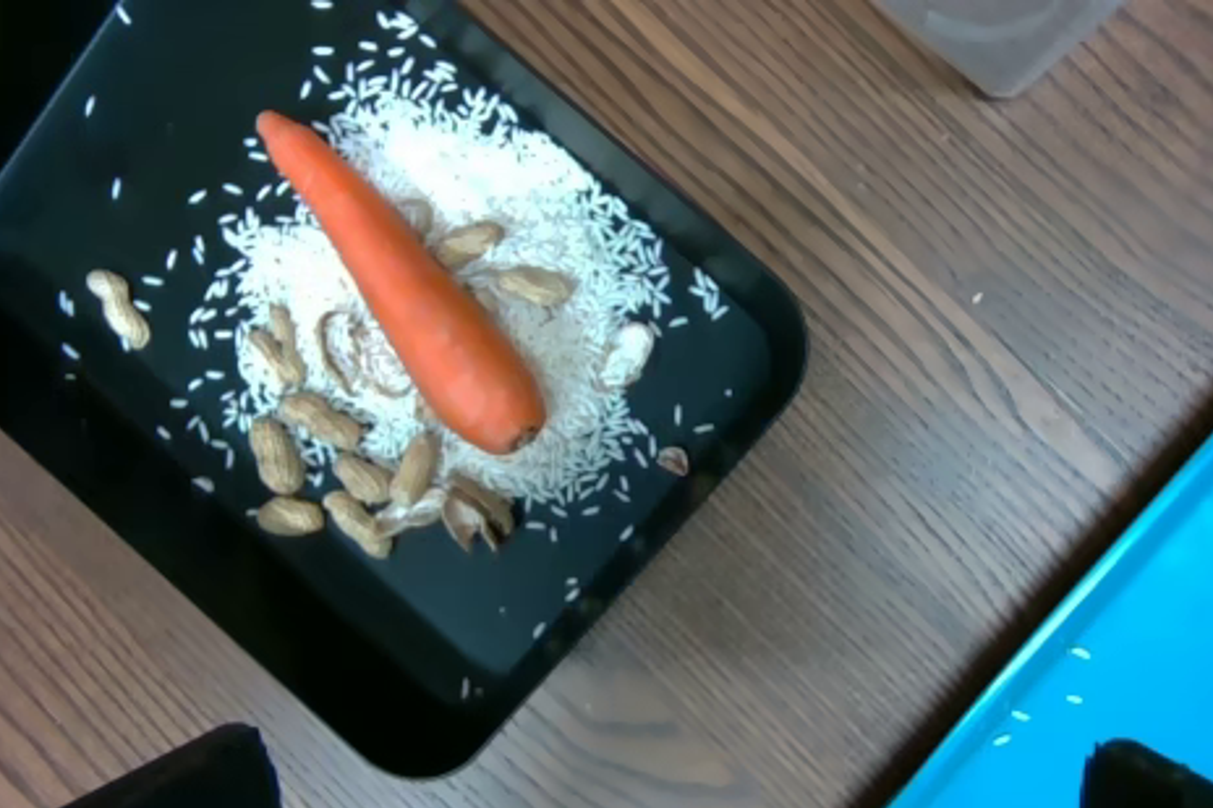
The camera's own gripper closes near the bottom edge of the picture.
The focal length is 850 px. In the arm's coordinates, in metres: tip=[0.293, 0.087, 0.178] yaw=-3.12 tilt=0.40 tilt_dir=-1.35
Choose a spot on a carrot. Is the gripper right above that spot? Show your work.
Carrot: at (406, 275)
Going straight down, the gripper lands at: (725, 544)
Offset right in the image ≈ -0.091 m
Offset up in the image ≈ 0.080 m
Image right, in the arm's axes = (cos(yaw), sin(yaw)) = (cos(-3.12), sin(-3.12)) = (-1.000, -0.022)
Image up, in the arm's axes = (-sin(yaw), cos(yaw)) = (0.022, -1.000)
Move = offset right × image right + offset up × image up = -0.091 × (-1.000, -0.022) + 0.080 × (0.022, -1.000) = (0.093, -0.078) m
New position = tip + move = (0.293, 0.087) + (0.093, -0.078) = (0.386, 0.009) m
Distance to move = √(0.093² + (-0.078)²) = 0.121 m
Lined up (within 0.02 m)? 0.121 ≥ 0.02, so no
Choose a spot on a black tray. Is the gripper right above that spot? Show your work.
Black tray: at (22, 158)
Going straight down, the gripper lands at: (725, 544)
Offset right in the image ≈ -0.239 m
Offset up in the image ≈ 0.126 m
Image right, in the arm's axes = (cos(yaw), sin(yaw)) = (cos(-3.12), sin(-3.12)) = (-1.000, -0.022)
Image up, in the arm's axes = (-sin(yaw), cos(yaw)) = (0.022, -1.000)
Move = offset right × image right + offset up × image up = -0.239 × (-1.000, -0.022) + 0.126 × (0.022, -1.000) = (0.242, -0.121) m
New position = tip + move = (0.293, 0.087) + (0.242, -0.121) = (0.535, -0.034) m
Distance to move = √(0.242² + (-0.121)²) = 0.271 m
Lined up (within 0.02 m)? 0.271 ≥ 0.02, so no
